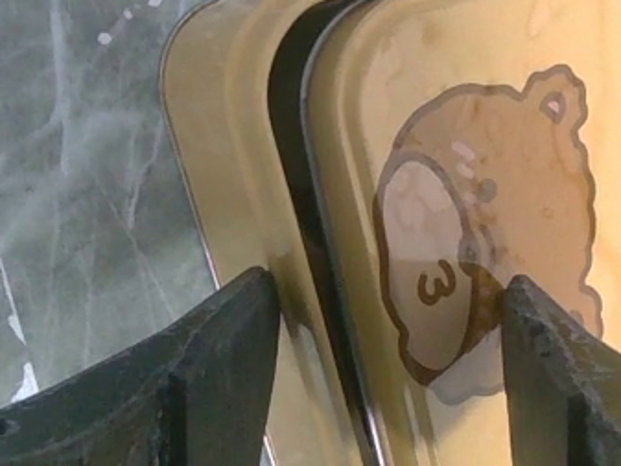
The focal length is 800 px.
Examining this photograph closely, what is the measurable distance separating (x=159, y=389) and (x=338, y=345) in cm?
5.3

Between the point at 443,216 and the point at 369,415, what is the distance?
3.8 centimetres

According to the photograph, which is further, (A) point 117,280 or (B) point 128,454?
(A) point 117,280

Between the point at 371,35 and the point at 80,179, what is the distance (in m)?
0.079

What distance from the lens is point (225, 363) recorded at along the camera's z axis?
0.111 m

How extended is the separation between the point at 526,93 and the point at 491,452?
6.8cm

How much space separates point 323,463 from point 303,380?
0.018 metres

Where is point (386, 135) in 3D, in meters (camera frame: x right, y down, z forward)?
(0.013, -0.016, 0.129)

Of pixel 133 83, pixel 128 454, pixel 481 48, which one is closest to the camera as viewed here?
pixel 128 454

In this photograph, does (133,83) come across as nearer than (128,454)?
No

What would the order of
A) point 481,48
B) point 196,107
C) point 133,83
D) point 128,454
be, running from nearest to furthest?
point 128,454 < point 481,48 < point 196,107 < point 133,83

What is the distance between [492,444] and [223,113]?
7.9 centimetres

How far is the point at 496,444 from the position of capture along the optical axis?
151 mm

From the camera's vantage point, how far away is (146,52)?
0.573ft

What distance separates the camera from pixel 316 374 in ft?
0.474

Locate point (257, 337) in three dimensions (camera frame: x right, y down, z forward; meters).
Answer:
(-0.008, 0.017, 0.129)

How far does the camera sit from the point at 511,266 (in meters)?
0.146

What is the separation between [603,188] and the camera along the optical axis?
0.501ft

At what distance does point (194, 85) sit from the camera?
15.5cm

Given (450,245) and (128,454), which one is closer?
(128,454)

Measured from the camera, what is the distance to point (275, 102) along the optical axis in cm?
13.0

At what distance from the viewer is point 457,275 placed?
0.140 meters

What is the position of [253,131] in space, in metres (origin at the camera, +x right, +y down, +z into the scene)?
(-0.009, -0.016, 0.131)
